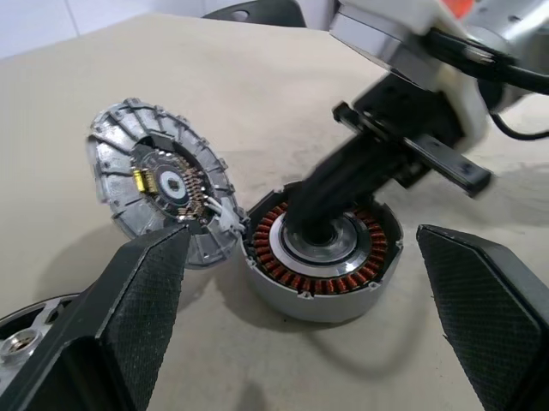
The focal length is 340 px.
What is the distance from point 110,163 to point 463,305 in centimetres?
12.3

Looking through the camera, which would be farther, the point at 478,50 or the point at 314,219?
the point at 314,219

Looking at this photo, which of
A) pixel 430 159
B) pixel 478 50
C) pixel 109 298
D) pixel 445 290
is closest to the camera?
pixel 109 298

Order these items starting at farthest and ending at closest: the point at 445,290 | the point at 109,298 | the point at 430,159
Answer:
the point at 430,159, the point at 445,290, the point at 109,298

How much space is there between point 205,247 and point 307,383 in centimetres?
7.9

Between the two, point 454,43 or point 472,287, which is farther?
point 454,43

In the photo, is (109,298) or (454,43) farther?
(454,43)

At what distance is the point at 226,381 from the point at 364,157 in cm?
12.9

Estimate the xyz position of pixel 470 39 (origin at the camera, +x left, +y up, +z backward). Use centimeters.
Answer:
(-7.5, 6.4, -12.9)

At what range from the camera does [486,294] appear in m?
0.070

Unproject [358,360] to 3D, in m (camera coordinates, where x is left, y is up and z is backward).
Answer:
(-0.041, -0.074, -0.164)

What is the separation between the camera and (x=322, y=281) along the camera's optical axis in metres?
0.170

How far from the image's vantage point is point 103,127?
0.131m

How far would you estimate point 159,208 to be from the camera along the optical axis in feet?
0.463

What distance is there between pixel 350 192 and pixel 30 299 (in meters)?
0.190

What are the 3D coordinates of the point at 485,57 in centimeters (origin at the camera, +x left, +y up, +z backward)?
(-7.6, 5.4, -12.1)

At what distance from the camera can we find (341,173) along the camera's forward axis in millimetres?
180

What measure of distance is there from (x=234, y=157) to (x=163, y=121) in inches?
5.35

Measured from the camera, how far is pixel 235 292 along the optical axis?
7.59 inches

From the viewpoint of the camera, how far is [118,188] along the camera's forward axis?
125 mm

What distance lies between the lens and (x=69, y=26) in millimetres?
590

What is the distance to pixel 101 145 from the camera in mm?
127

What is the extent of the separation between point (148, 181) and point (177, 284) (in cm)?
6.3
